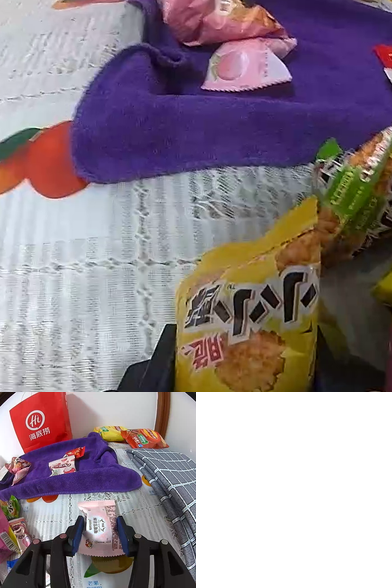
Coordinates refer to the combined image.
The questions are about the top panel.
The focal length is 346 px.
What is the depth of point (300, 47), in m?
0.250
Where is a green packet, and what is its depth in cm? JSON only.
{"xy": [366, 199], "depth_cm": 12.3}
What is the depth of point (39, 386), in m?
0.106
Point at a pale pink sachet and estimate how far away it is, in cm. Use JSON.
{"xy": [245, 70], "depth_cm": 19.3}
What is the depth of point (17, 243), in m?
0.132
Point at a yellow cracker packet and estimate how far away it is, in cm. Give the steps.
Location: (248, 351)
Edge pixels: (177, 352), (315, 356)
Apparent size = √((315 − 177)² + (356 − 352)²) = 138 px
Real size ≈ 3.8 cm
Distance from the camera = focal length × real size ÷ apparent size = 346 × 3.8 ÷ 138 = 9.5 cm
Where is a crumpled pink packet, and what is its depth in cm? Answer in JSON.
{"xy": [208, 5], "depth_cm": 18.0}
